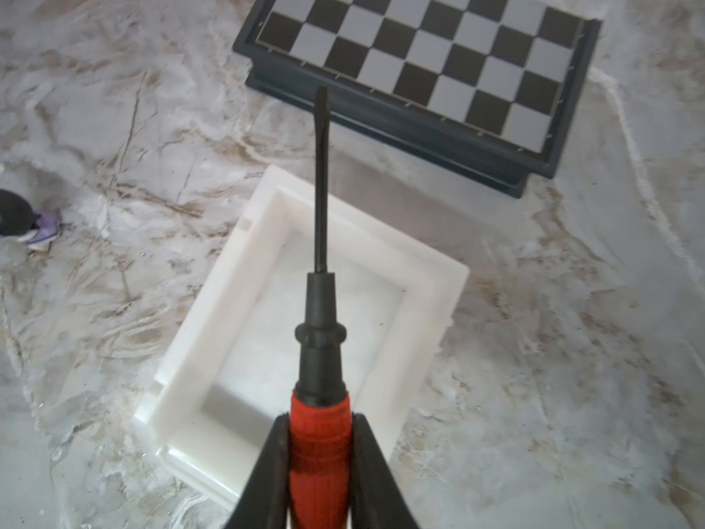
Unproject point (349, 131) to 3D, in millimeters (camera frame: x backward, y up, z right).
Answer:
(-252, 106, -4)

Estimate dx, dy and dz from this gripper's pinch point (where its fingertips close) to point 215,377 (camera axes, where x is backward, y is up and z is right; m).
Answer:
(-0.116, -0.028, -0.090)

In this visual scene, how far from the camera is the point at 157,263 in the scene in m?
0.222

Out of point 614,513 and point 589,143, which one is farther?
point 589,143

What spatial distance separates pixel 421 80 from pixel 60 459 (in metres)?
0.369

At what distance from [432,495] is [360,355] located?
0.328ft

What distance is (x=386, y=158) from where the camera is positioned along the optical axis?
250 millimetres

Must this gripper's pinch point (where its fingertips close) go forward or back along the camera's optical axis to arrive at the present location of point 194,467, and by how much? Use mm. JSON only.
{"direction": "forward", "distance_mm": 70}

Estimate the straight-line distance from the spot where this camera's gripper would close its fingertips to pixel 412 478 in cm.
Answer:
16.1

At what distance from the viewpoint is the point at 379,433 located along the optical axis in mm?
145

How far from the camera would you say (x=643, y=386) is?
0.239 m

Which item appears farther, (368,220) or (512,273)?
(512,273)

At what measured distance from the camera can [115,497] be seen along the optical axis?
0.195 m

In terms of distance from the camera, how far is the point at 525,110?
223mm

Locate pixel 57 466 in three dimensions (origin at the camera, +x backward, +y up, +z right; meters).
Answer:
(-0.195, -0.138, -0.214)

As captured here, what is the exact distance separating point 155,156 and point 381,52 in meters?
0.198

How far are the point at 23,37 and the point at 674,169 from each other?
575mm

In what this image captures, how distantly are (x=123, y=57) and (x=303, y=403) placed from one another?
330 millimetres

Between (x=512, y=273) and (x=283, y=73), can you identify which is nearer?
(x=283, y=73)

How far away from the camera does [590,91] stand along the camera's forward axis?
0.897 feet

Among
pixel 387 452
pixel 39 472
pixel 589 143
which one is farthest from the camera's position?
pixel 589 143

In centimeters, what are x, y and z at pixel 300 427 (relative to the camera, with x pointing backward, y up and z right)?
(-8.2, -4.2, -1.5)

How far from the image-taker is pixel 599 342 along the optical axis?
242 millimetres

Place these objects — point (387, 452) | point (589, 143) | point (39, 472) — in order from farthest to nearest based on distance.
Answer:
point (589, 143) > point (39, 472) > point (387, 452)

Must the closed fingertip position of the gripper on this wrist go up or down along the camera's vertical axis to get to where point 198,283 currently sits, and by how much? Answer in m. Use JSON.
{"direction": "up", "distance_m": 0.036}

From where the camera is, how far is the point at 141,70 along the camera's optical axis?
0.804 ft

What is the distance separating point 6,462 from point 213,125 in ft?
0.936
